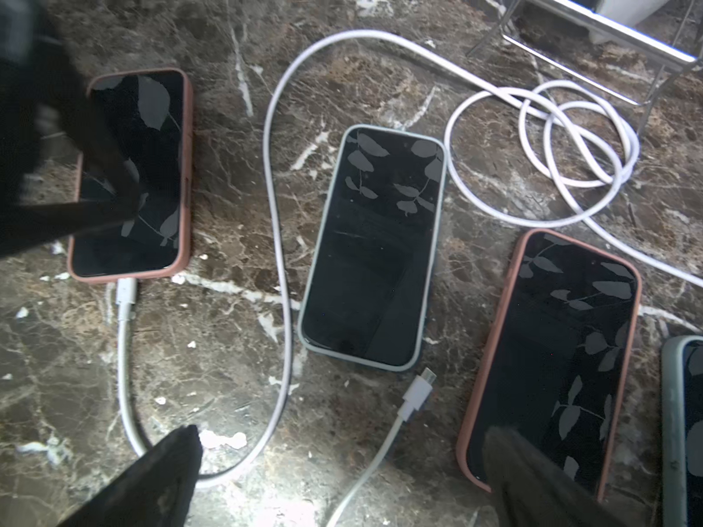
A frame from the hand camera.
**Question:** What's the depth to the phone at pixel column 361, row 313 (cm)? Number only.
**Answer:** 17.8

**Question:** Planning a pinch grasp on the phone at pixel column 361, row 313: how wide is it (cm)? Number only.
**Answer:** 7.3

